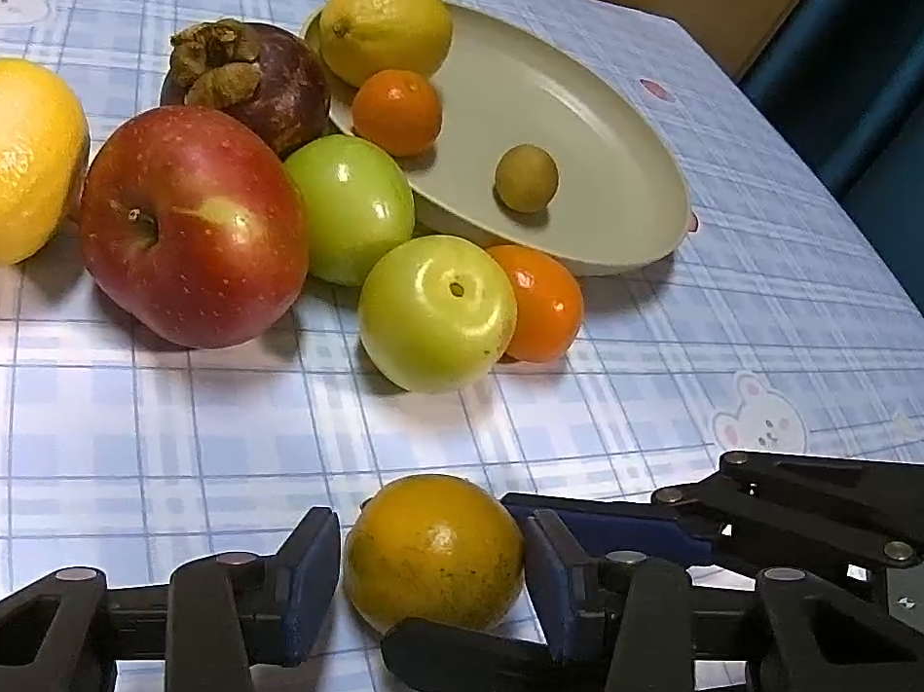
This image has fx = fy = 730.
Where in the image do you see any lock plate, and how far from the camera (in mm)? No lock plate in this image.
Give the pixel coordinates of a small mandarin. (398, 113)
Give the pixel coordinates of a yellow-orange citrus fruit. (434, 554)
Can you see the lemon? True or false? True.
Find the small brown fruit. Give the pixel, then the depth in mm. (525, 176), 282 millimeters
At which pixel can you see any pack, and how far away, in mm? No pack in view.
